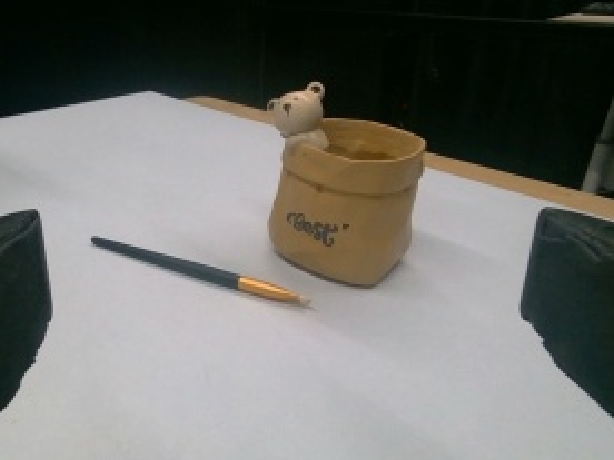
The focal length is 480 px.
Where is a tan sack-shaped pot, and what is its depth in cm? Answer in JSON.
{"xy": [343, 201], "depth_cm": 25.2}
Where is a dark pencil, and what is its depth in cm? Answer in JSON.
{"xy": [199, 270], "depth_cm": 27.9}
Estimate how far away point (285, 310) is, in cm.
25.5
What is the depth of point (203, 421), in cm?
19.0
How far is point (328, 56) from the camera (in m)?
1.657
